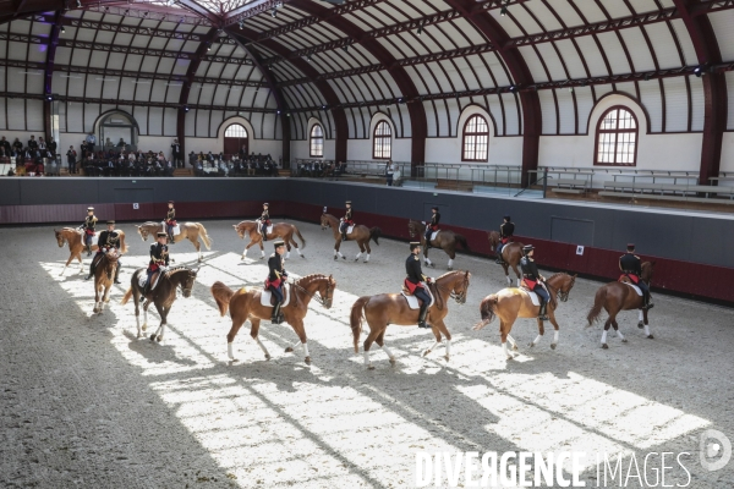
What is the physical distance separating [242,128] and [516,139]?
22.4m

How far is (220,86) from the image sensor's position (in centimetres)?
4088

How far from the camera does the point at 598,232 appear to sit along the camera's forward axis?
64.0 ft

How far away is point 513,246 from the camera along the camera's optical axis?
18.0 meters

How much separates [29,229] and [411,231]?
62.7 feet

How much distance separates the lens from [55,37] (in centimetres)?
3247

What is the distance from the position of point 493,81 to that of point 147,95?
23024mm

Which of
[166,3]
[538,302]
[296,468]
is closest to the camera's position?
[296,468]

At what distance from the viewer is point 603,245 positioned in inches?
762

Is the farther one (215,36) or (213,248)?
(215,36)

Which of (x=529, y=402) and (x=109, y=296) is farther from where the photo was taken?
(x=109, y=296)

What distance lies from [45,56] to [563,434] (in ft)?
118

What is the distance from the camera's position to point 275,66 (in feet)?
132

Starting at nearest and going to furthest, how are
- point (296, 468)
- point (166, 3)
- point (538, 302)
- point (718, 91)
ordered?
point (296, 468) < point (538, 302) < point (718, 91) < point (166, 3)

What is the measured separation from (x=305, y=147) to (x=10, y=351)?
34.5 metres

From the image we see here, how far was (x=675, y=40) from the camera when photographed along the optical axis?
67.5 feet

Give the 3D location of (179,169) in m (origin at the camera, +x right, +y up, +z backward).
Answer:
(-10.75, 4.31, -34.50)

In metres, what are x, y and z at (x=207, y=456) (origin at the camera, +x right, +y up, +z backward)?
(-1.94, -2.58, -7.32)

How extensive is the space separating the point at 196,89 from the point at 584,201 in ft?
93.9

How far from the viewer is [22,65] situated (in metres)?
33.9

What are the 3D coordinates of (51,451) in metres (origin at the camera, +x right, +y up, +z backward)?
(-3.84, -2.53, -7.36)

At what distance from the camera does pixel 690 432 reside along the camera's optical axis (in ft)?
26.9

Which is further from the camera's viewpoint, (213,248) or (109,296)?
(213,248)
